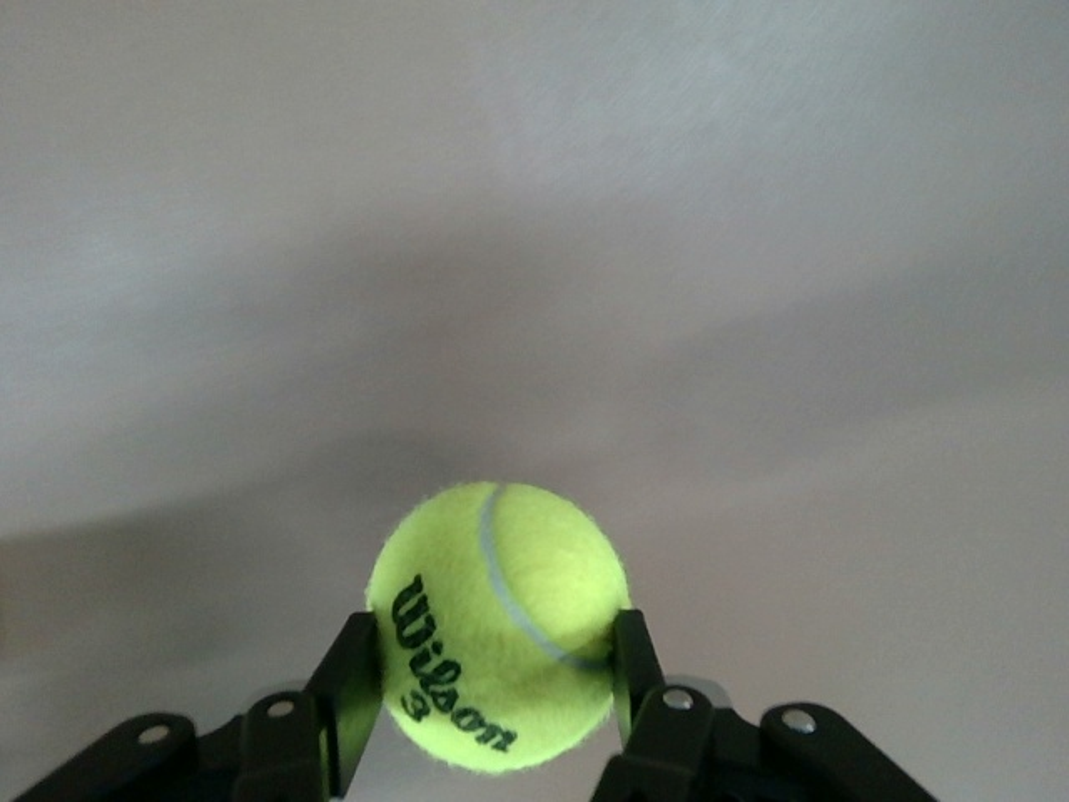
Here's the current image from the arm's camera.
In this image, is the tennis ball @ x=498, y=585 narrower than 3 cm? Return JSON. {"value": false}
